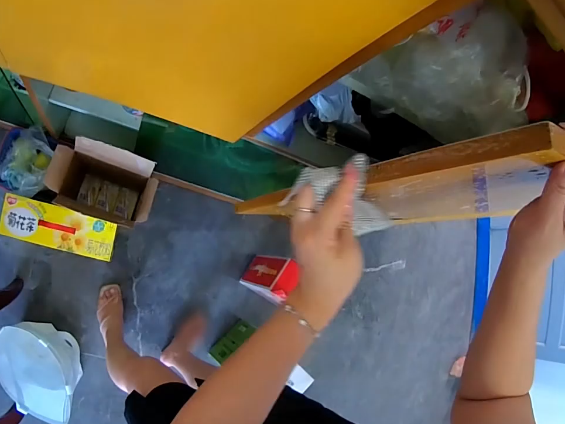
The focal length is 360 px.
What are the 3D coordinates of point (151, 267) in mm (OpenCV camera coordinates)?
(-442, 185, 1153)

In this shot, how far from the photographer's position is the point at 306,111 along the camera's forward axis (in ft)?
2.064

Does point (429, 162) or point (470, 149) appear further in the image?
point (429, 162)

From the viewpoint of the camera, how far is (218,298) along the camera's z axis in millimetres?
1222

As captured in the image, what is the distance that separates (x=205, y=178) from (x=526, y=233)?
111.2 cm

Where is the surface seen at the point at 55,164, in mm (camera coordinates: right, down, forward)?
(-517, -108, 702)

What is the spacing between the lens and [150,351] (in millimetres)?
1086

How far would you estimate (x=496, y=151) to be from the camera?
18.7 cm

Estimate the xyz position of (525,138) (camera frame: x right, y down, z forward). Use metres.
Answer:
(0.136, -0.041, 0.167)

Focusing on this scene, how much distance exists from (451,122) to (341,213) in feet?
0.772

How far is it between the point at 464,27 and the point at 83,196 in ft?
3.528

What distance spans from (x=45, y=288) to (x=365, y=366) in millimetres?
1319

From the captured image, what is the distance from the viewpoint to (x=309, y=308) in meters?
0.312

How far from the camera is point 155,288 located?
114.0cm

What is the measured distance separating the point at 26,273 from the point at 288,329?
3.341 feet

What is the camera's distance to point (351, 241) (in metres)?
0.310

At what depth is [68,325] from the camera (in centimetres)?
101.9

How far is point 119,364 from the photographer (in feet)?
2.468

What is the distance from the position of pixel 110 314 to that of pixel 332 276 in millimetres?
923
